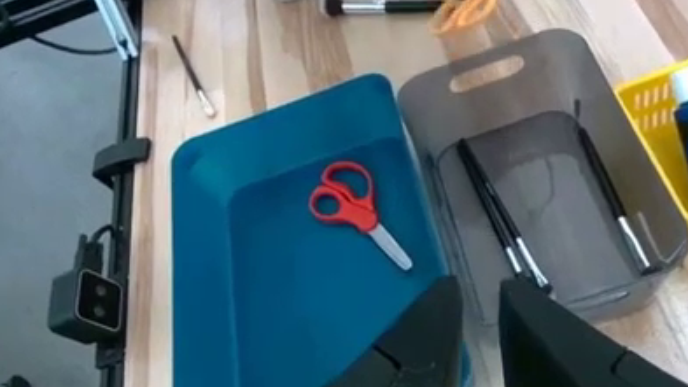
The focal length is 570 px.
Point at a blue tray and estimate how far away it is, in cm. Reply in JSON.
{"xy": [293, 293], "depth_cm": 44.5}
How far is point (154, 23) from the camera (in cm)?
66.0
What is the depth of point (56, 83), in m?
2.118
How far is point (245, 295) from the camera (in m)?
0.455
